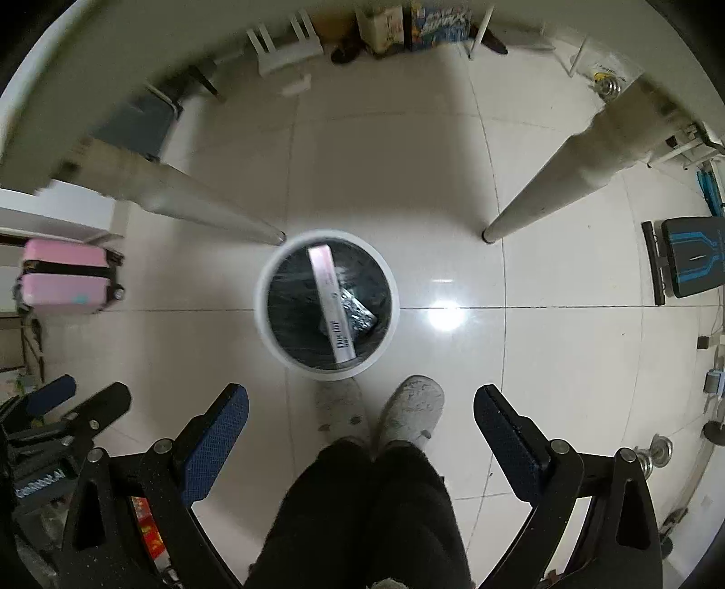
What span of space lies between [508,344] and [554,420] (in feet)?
0.98

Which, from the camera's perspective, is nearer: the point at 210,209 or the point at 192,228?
the point at 210,209

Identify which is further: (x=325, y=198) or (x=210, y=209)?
(x=325, y=198)

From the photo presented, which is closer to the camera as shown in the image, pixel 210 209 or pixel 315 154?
pixel 210 209

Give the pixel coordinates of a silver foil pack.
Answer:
(358, 310)

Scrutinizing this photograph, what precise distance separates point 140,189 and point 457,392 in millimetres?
757

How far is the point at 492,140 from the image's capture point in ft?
2.06

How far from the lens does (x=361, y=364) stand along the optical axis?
440mm

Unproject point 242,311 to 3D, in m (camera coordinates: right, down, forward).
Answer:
(-0.324, 0.008, 0.729)

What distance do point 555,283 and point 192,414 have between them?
45.86 inches

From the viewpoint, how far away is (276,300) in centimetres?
51.4

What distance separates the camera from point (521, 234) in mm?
626

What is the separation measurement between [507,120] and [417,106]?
0.922 ft

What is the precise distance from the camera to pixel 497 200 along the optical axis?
2.078 ft

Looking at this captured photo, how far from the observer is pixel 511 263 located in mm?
632

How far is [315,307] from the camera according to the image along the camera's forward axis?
1.988ft

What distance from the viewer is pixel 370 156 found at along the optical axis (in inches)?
26.63

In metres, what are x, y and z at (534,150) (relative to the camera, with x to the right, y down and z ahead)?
(0.519, -0.465, 0.610)
